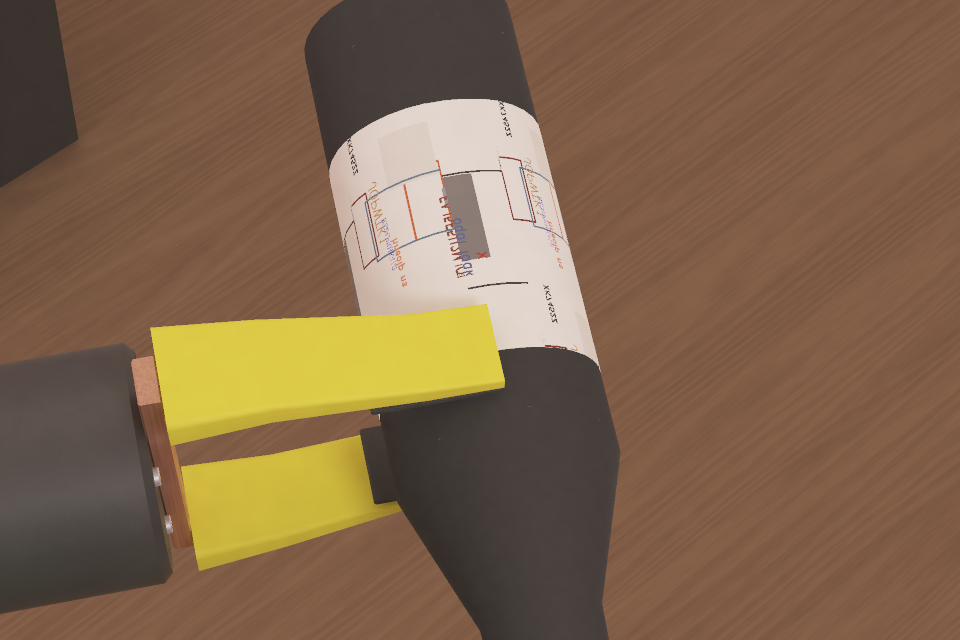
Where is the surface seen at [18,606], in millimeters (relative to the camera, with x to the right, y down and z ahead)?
(-118, 73, 623)

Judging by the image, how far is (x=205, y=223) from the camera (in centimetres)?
221.3

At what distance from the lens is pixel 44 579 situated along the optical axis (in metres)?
0.613

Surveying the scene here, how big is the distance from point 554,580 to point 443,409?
52mm

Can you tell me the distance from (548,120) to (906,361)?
41.6cm

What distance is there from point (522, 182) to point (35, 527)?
0.514ft

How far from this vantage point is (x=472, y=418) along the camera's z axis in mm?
614

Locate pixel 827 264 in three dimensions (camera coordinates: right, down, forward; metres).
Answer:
(0.313, -0.050, 2.196)

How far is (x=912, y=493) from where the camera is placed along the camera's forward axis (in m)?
2.046

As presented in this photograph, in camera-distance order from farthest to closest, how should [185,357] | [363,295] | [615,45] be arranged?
1. [615,45]
2. [363,295]
3. [185,357]

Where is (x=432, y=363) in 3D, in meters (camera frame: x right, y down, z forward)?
(-0.012, 0.011, 0.609)

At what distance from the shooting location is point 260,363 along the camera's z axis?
0.597 m

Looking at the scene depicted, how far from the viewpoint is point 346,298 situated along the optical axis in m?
2.163

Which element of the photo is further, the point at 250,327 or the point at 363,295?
the point at 363,295

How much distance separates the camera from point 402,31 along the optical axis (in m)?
0.662

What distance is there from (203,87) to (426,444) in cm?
173.4

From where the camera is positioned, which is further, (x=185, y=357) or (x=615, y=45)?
(x=615, y=45)

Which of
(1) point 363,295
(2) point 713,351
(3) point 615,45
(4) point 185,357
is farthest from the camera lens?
(3) point 615,45

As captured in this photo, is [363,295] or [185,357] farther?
[363,295]

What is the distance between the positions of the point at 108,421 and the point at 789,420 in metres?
1.526

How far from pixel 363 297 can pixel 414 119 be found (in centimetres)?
4.9

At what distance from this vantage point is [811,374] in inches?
83.48

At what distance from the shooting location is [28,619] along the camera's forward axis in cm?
195.7
